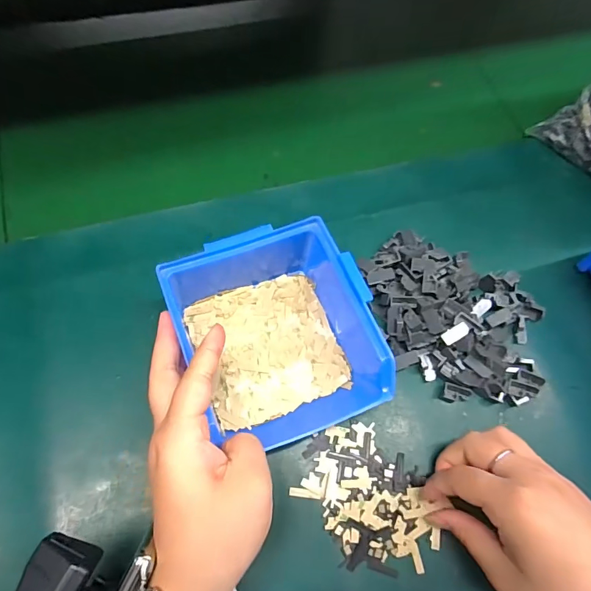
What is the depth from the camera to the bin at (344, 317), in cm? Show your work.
Edges: (240, 234), (320, 431)
True size parallel to the image plane ~ 15.0 cm
Apparent size = sqrt((320 - 240)**2 + (431 - 234)**2) = 213 px
Focal length ~ 420 px
Distance = focal length * true size / apparent size = 420 * 15.0 / 213 = 29.6 cm
